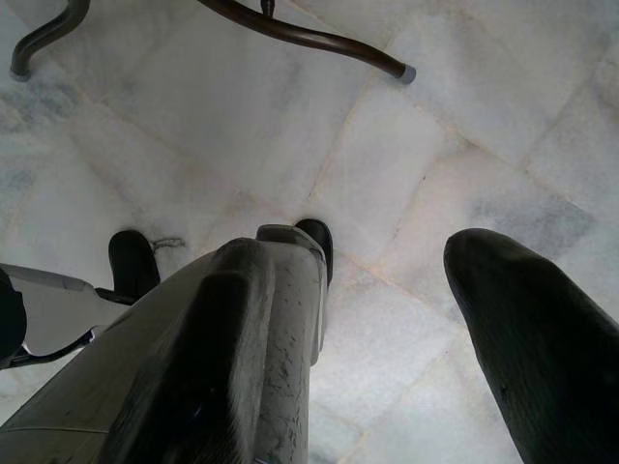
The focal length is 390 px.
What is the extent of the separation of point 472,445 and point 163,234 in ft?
1.989

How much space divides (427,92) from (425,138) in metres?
0.070

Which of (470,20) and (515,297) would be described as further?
(470,20)

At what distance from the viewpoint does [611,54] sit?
575 mm

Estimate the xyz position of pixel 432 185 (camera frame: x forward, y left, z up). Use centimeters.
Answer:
(60.2, -19.1, 6.4)

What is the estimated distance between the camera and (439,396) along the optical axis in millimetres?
624

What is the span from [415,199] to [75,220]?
556mm

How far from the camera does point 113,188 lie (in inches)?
25.24

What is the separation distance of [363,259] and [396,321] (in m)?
0.112

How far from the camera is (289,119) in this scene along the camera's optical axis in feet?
2.002

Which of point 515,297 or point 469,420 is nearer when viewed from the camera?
point 515,297

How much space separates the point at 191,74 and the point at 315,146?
22.8 cm

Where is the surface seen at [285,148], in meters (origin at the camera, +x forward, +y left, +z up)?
(0.614, 0.036, 0.122)

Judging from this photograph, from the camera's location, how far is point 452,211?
0.603 meters

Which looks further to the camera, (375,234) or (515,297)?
(375,234)

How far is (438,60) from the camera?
58.9 cm

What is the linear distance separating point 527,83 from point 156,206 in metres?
0.608

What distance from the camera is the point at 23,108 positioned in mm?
644

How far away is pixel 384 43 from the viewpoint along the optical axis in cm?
59.2

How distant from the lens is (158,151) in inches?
24.85

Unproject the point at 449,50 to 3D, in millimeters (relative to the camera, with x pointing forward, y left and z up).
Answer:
(587, -211, 265)
